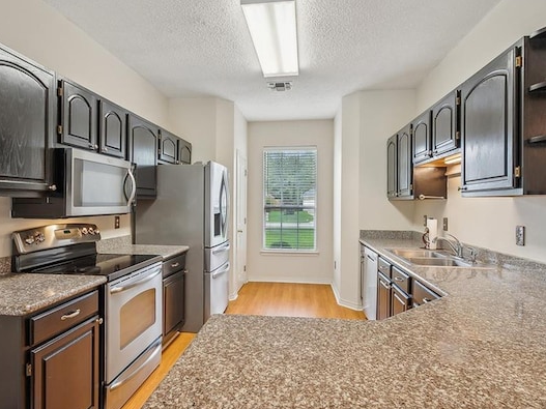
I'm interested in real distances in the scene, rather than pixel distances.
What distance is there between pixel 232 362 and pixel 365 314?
3.20 metres

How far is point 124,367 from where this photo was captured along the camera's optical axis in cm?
202

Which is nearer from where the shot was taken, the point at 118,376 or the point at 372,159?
the point at 118,376

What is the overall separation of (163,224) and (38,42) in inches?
70.3

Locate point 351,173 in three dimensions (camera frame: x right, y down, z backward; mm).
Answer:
(994, -398, -4056)

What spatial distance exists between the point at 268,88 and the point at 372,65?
47.3 inches

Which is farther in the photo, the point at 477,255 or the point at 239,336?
the point at 477,255

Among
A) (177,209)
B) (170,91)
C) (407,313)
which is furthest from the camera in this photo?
(170,91)

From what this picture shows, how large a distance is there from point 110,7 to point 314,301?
12.6ft

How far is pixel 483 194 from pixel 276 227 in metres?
3.71

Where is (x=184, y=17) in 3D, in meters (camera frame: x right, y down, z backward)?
(-0.67, -1.41, -2.33)

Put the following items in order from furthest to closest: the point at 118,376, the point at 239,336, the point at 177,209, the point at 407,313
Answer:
the point at 177,209 > the point at 118,376 > the point at 407,313 > the point at 239,336

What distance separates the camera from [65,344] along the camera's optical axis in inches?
60.4

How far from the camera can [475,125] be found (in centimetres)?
193

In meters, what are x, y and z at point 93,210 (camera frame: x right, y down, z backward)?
(-1.21, 0.04, -2.07)

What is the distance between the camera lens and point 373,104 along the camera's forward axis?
13.0 ft

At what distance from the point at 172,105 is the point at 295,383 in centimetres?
417

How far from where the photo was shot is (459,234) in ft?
9.28

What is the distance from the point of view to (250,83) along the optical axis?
11.9 feet

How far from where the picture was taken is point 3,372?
52.0 inches

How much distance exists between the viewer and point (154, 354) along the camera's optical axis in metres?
2.45

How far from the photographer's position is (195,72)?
336 cm

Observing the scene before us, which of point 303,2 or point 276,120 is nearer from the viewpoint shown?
point 303,2
